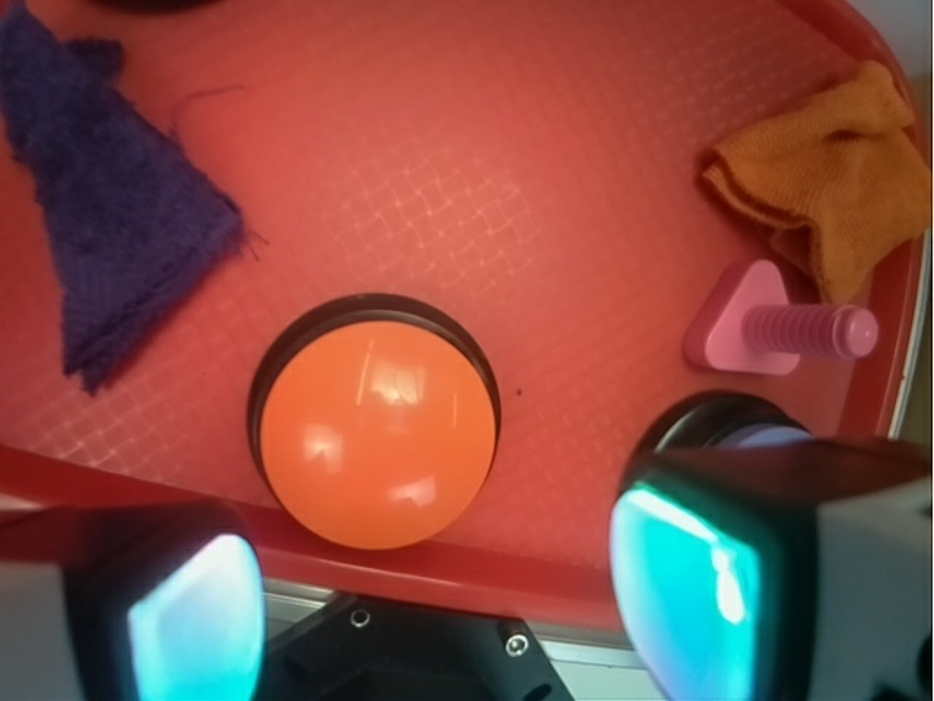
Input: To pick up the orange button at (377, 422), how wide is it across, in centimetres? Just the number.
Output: 6.8
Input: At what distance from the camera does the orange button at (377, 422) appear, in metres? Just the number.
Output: 0.137
